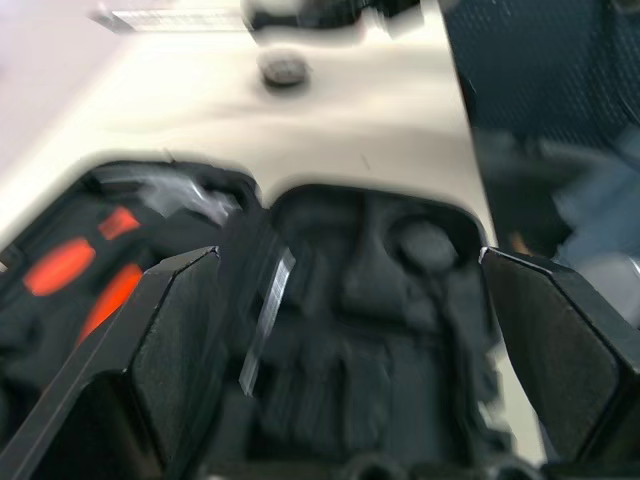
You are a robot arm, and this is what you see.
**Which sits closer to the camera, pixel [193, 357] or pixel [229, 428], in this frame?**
Pixel [193, 357] sits closer.

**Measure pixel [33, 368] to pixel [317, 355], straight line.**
My estimate is 13.9 centimetres.

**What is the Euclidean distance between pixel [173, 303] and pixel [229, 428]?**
About 12.4 centimetres, straight-line.

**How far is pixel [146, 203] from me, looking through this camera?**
Its depth is about 26.7 centimetres.

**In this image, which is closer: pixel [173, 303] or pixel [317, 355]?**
Pixel [173, 303] is nearer.

